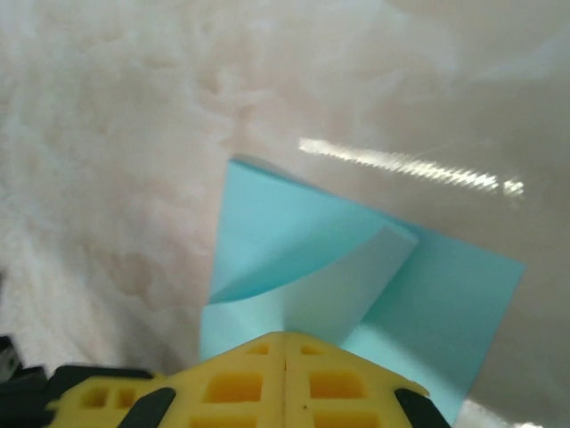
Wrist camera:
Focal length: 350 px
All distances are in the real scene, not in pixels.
Q: Measure the point at (x=258, y=135) to the point at (x=100, y=14), straight line.
A: Around 114 mm.
Q: Compare the point at (x=435, y=321) with the point at (x=237, y=178): which one is closer to the camera?
A: The point at (x=435, y=321).
Q: The point at (x=69, y=276) — depth?
A: Around 231 mm.
Q: Any idea how far the point at (x=237, y=178) is from the point at (x=381, y=247)?
A: Around 58 mm.
Q: Give an estimate of the distance between the point at (x=69, y=276) and the point at (x=428, y=368).
A: Around 228 mm.
Q: Depth check: which is nearer the camera, the point at (x=381, y=247) or the point at (x=100, y=14)?
A: The point at (x=381, y=247).
Q: What's the distance from my viewpoint to the point at (x=428, y=368)?
A: Around 94 mm.
